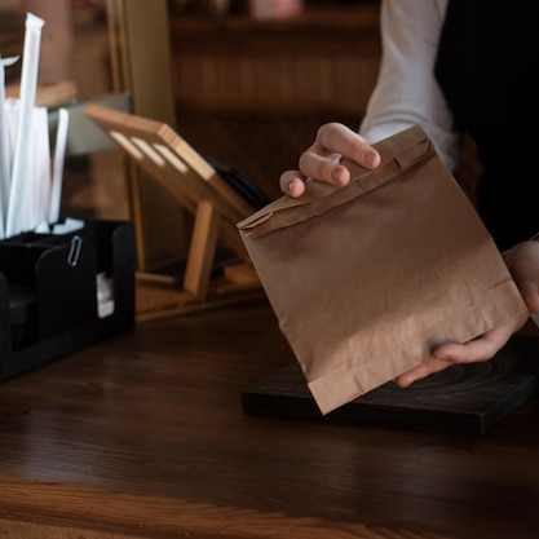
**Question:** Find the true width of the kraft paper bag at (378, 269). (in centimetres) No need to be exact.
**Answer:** around 15 cm

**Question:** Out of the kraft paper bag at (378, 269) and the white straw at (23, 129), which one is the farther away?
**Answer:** the white straw

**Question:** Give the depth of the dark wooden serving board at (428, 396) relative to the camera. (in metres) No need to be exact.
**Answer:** around 1.32 m

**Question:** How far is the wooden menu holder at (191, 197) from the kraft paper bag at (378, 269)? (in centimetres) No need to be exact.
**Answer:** around 52 cm

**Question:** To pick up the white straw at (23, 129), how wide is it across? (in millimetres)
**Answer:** around 8 mm

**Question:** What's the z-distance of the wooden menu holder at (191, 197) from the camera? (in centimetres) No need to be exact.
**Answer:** around 170 cm

